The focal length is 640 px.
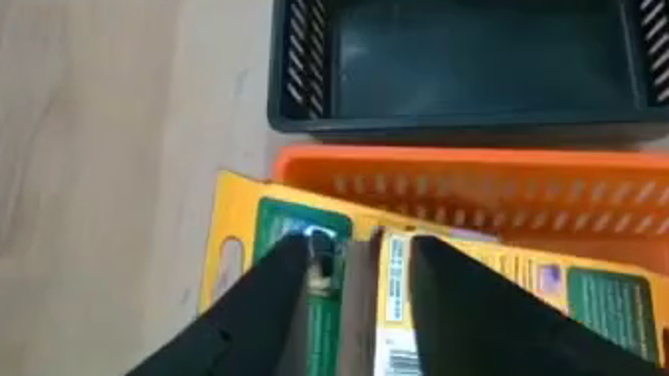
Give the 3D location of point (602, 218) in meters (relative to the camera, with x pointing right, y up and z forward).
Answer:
(0.091, -0.010, 0.226)

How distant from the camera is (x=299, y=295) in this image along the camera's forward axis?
8.4 cm

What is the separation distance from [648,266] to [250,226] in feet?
0.482

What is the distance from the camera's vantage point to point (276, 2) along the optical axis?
0.233 metres

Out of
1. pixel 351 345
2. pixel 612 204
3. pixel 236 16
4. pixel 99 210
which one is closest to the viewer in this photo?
pixel 351 345

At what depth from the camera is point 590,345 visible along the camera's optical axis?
0.230 feet

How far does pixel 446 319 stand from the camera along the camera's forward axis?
0.088 meters

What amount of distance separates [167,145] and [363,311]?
0.130 metres

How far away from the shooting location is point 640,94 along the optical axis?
258 millimetres

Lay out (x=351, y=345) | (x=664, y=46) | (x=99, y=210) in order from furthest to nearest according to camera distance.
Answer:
1. (x=99, y=210)
2. (x=664, y=46)
3. (x=351, y=345)

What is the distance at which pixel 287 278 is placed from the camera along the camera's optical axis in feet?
0.288

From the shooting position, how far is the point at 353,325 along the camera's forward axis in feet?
0.634

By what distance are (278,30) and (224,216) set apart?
7.9 centimetres

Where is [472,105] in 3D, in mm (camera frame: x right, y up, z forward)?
(56, 34, 266)

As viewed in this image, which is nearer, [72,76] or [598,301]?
[598,301]

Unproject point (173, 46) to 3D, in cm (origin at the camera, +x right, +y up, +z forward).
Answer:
(-7.6, 6.7, 29.6)

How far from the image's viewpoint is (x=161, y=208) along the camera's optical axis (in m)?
0.271

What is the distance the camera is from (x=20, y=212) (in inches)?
10.95

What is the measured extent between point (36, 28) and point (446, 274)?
28.9cm

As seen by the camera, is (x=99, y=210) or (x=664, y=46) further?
(x=99, y=210)

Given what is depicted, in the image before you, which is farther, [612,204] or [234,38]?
[234,38]

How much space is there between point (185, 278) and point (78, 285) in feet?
0.153

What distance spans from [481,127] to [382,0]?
105 mm
